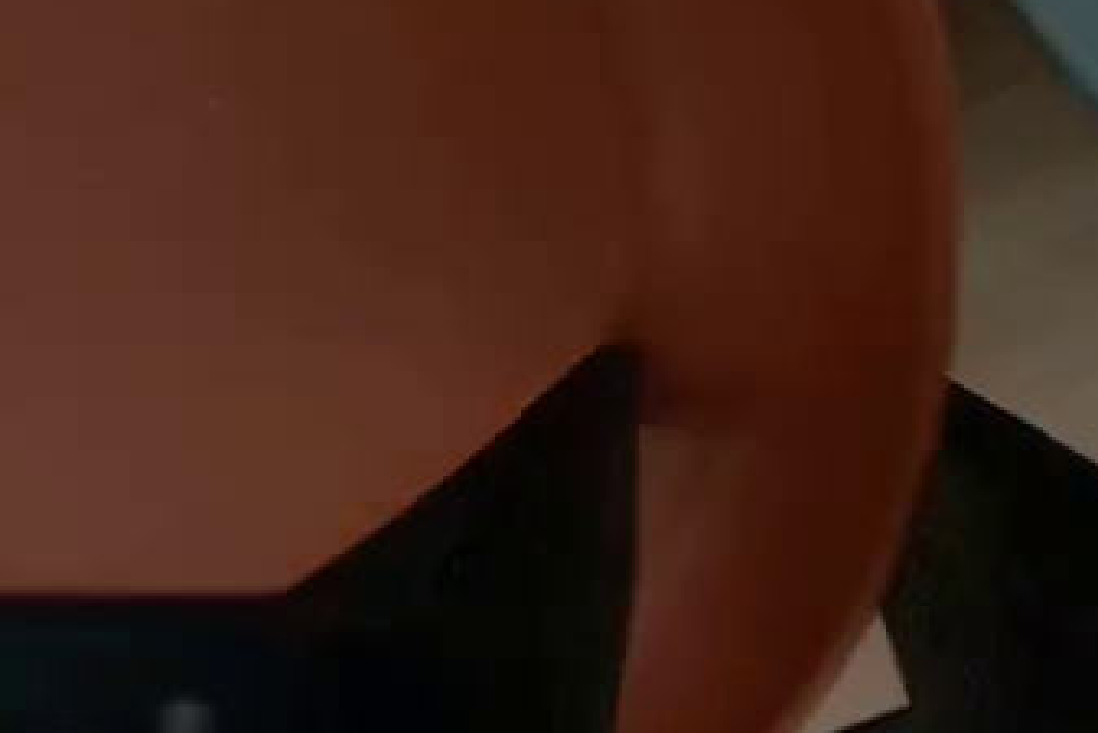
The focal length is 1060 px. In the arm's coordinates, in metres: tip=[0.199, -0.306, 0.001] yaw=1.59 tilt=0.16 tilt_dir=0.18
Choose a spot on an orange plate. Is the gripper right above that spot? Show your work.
Orange plate: at (200, 76)
Where the gripper would land: (756, 395)
Offset right in the image: about -0.056 m
Offset up in the image: about 0.030 m
Image right, in the arm's axes = (cos(yaw), sin(yaw)) = (cos(1.59), sin(1.59)) = (-0.019, 1.000)
Image up, in the arm's axes = (-sin(yaw), cos(yaw)) = (-1.000, -0.019)
Move = offset right * image right + offset up * image up = -0.056 * (-0.019, 1.000) + 0.030 * (-1.000, -0.019) = (-0.029, -0.057) m
Target = tip + move = (0.199, -0.306) + (-0.029, -0.057) = (0.170, -0.363) m
Distance to move = sqrt((-0.029)^2 + (-0.057)^2) = 0.064 m
Lined up (within 0.02 m)? 0.064 >= 0.02, so no
